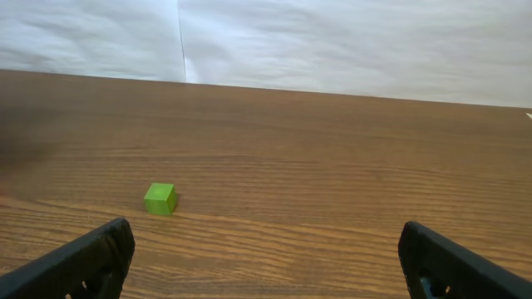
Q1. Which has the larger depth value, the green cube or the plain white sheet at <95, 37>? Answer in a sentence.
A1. When the green cube and the plain white sheet at <95, 37> are compared by camera distance, the farther is the plain white sheet.

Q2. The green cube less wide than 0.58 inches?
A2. no

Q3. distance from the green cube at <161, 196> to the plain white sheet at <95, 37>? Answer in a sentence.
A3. The green cube at <161, 196> and the plain white sheet at <95, 37> sit about 19.7 inches from each other.

